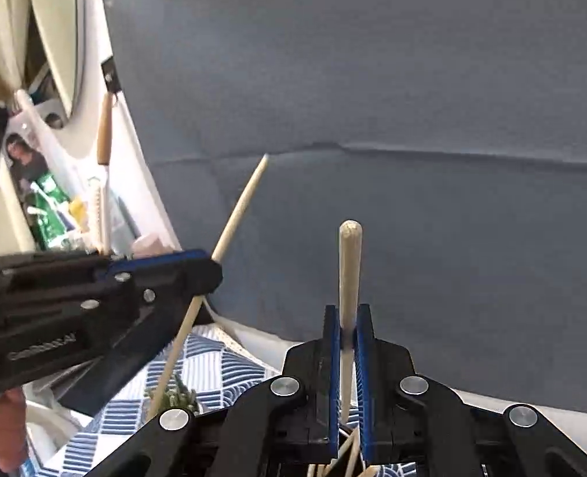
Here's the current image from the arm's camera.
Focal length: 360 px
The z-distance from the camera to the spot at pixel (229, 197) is 44.3 centimetres.
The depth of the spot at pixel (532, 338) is 28.2 centimetres.
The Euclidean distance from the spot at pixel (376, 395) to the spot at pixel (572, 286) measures 26.0 centimetres.
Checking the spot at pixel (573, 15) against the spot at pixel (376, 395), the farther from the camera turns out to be the spot at pixel (573, 15).
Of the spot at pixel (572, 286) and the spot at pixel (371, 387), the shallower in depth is the spot at pixel (371, 387).
